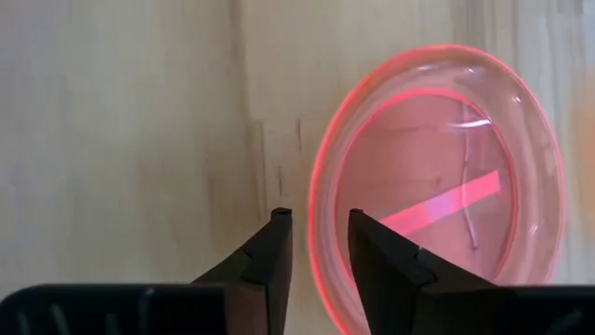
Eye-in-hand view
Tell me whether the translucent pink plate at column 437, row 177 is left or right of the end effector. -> Looks like right.
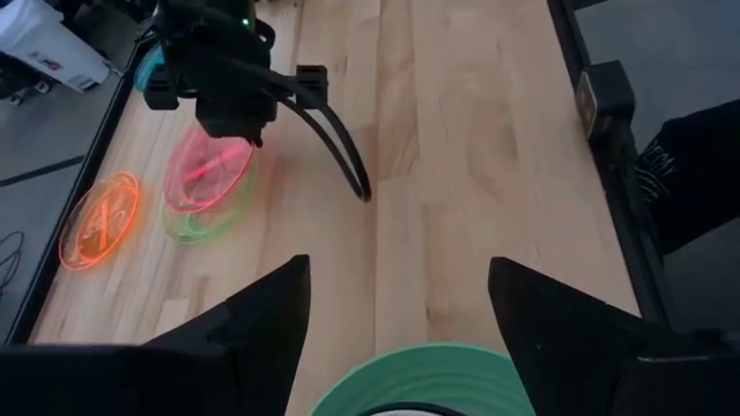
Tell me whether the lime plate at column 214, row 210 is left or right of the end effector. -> Looks like left.
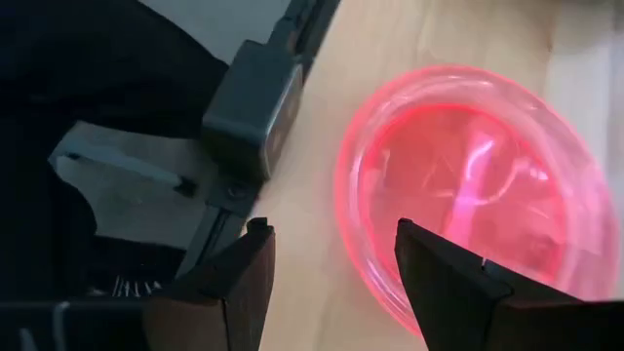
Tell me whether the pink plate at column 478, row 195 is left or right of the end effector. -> Looks like right.
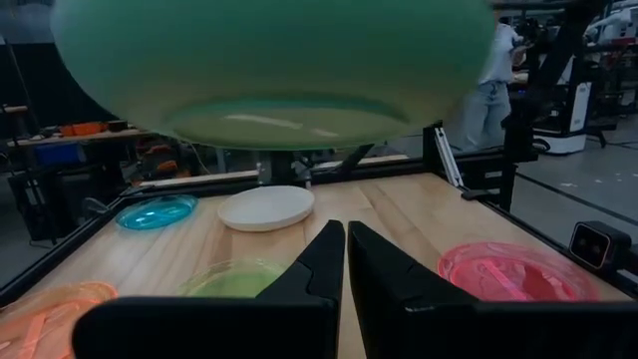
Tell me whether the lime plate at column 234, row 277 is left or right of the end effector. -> Looks like left.
